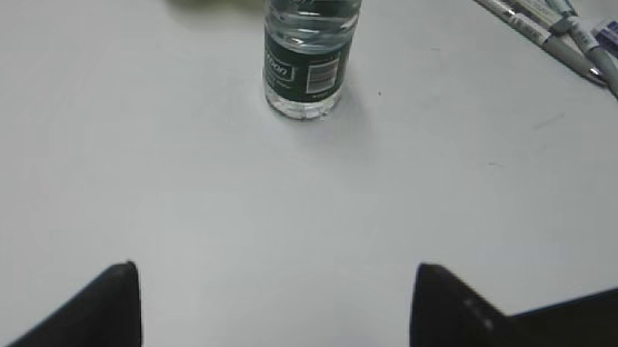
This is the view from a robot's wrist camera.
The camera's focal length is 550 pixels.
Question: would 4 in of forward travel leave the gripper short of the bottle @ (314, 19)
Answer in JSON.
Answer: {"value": true}

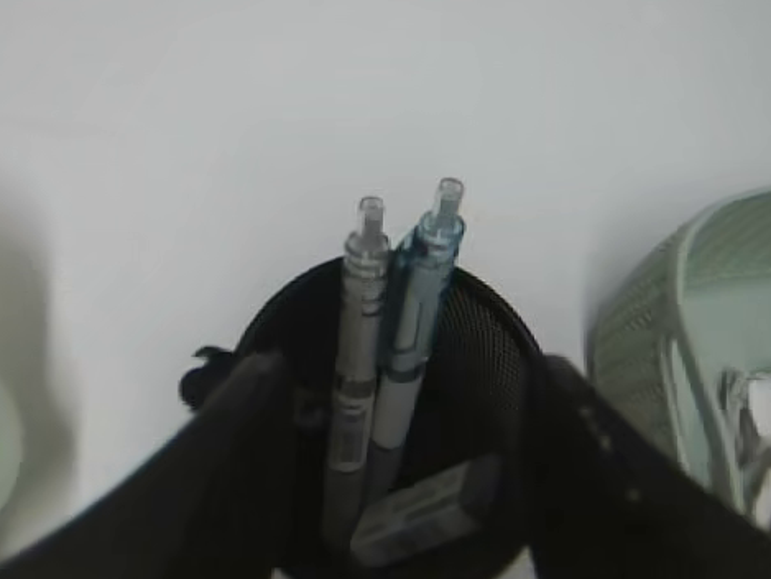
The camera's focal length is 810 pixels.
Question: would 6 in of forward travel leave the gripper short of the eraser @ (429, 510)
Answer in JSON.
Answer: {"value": false}

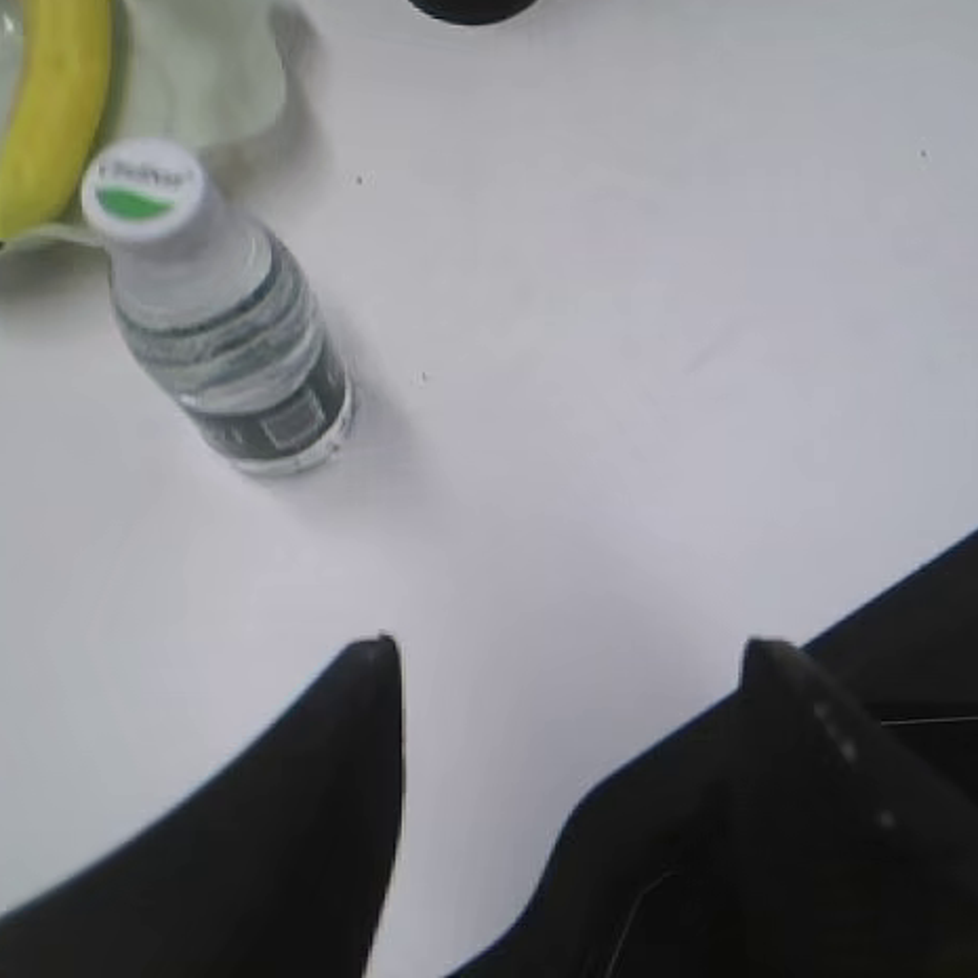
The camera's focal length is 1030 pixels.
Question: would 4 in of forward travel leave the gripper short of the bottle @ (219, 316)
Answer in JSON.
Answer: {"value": true}

